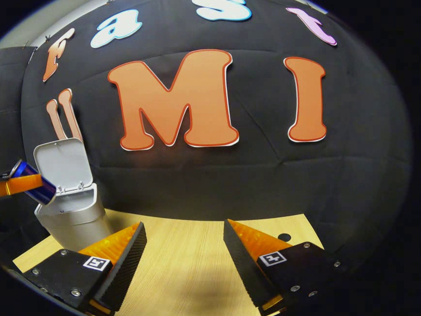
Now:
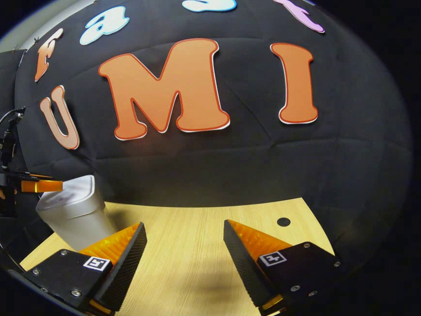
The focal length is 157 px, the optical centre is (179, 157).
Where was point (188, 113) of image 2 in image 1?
[197, 127]
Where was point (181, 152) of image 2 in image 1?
[187, 166]
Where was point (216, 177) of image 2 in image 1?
[221, 192]
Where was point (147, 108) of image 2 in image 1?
[155, 120]
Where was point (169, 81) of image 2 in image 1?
[179, 93]
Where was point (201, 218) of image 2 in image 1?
[202, 231]
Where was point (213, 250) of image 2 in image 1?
[212, 261]
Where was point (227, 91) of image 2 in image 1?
[238, 106]
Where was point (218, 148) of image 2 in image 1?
[224, 164]
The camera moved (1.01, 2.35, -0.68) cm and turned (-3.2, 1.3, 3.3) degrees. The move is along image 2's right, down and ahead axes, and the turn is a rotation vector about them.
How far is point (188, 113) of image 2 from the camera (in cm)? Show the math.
In image 1: (197, 127)
Lens distortion: too large to triangulate
Estimated depth ≈ 48.2 cm
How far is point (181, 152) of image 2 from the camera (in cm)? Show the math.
In image 1: (187, 166)
Lens distortion: small
Without the rotation = (187, 166) rotated by (3.2, -1.3, -3.3) degrees = (184, 157)
Disparity in y = 157 − 152 = 5 px, too small to triangulate
Estimated depth ≈ 56.3 cm
